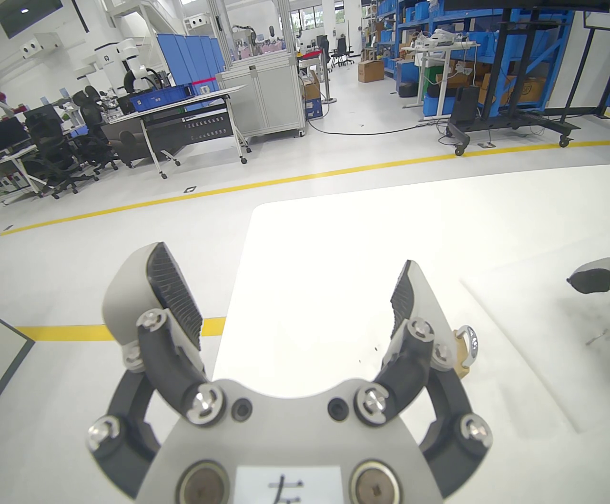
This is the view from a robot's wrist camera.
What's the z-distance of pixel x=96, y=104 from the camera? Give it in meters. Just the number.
2.87

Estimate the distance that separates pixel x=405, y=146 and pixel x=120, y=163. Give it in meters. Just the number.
4.23

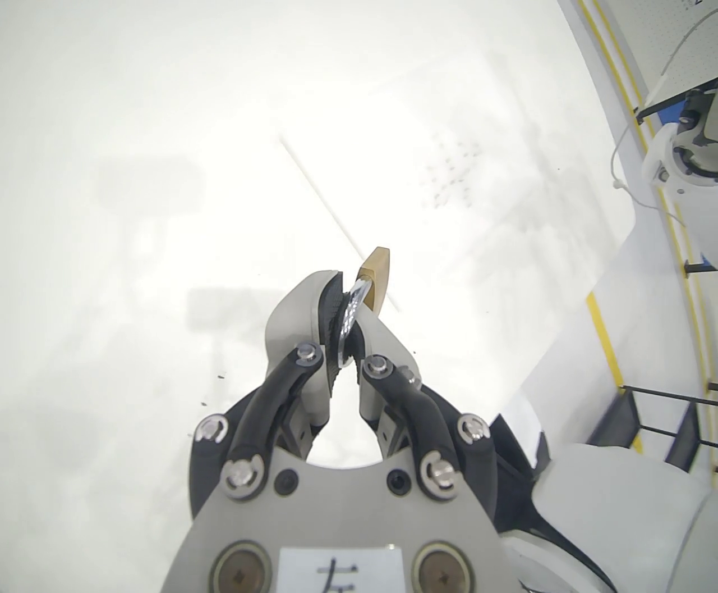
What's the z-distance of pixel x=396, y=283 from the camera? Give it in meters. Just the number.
0.28

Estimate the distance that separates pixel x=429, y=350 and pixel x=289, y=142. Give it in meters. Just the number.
0.25

